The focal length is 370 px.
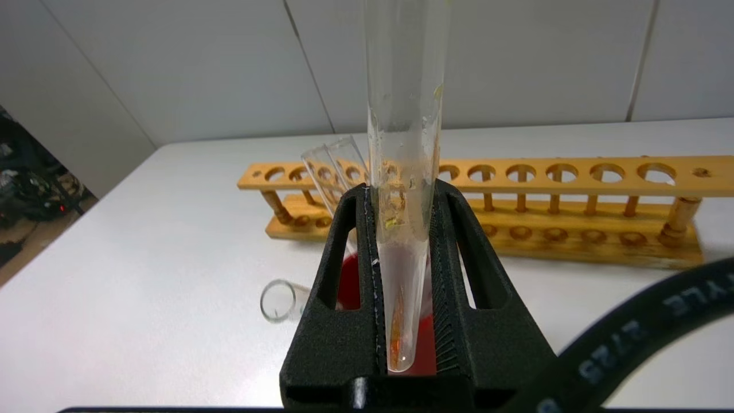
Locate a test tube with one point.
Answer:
(405, 172)

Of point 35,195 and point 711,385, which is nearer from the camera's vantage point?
point 711,385

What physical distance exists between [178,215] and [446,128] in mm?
410

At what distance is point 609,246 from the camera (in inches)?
12.23

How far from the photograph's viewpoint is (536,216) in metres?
0.350

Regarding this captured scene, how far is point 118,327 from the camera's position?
0.403 m

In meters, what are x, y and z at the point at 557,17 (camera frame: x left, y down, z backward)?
(-0.197, -0.204, -0.390)

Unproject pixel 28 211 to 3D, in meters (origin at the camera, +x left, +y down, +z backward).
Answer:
(2.356, 0.006, -2.560)

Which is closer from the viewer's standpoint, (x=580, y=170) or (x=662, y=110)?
(x=580, y=170)

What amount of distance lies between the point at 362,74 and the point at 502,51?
0.185 meters

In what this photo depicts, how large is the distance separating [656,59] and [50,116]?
1107 mm

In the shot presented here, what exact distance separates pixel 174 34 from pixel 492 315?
0.639m

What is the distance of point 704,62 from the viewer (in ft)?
1.236

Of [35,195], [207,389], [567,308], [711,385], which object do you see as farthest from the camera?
[35,195]

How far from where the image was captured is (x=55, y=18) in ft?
2.015

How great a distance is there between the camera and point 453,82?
48.1cm

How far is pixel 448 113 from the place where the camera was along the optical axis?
0.514 meters

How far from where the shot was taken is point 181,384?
331mm
